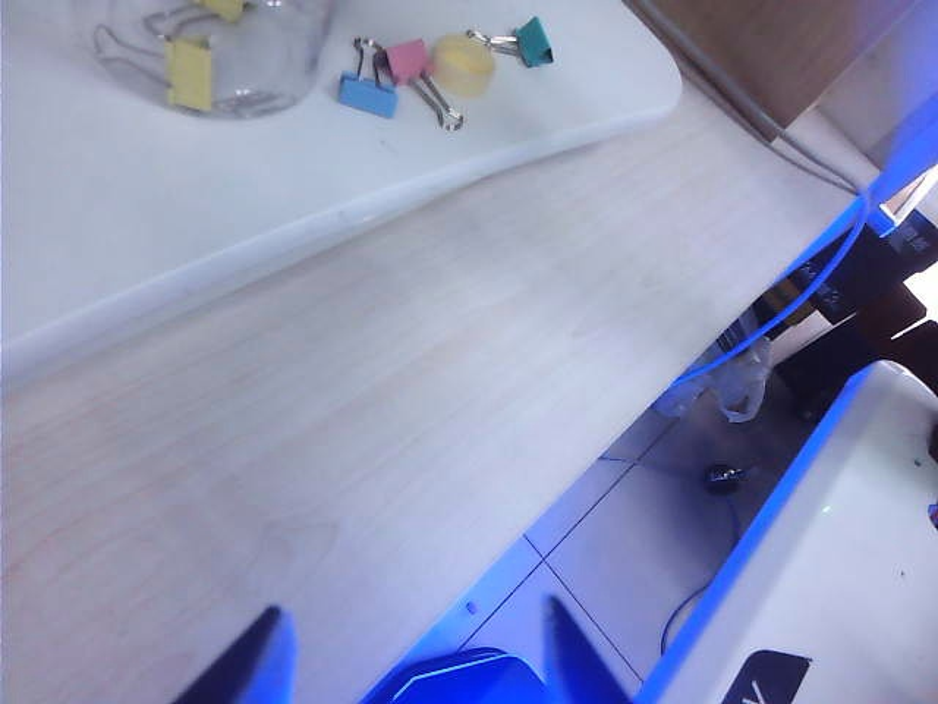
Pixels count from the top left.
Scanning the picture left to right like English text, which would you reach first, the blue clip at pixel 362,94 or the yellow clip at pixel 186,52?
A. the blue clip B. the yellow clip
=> B. the yellow clip
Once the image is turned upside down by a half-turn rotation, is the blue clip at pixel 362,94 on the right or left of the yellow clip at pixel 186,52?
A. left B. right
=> A. left
